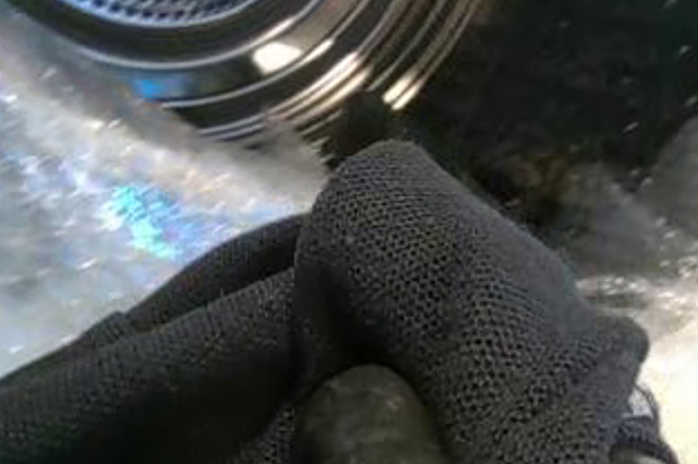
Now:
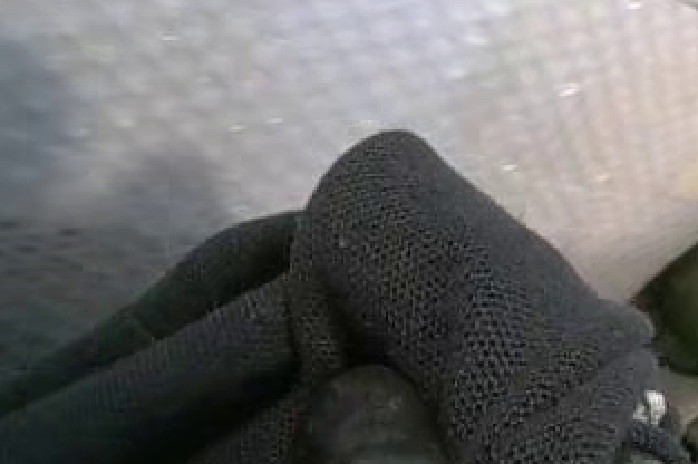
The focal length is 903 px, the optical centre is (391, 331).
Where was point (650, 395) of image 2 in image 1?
on the gripper
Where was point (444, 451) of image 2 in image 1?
on the gripper
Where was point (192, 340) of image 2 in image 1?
on the gripper
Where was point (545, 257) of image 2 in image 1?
on the gripper
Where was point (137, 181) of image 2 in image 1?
out of view
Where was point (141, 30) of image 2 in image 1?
out of view
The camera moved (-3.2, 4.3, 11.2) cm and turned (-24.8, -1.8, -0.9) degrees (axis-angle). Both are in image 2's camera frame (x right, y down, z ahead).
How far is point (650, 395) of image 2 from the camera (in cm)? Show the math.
In image 1: it moves with the camera, so can't triangulate
Depth by eye ≈ 8.3 cm
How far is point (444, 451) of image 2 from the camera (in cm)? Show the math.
In image 1: it moves with the camera, so can't triangulate
Depth by eye ≈ 7.7 cm
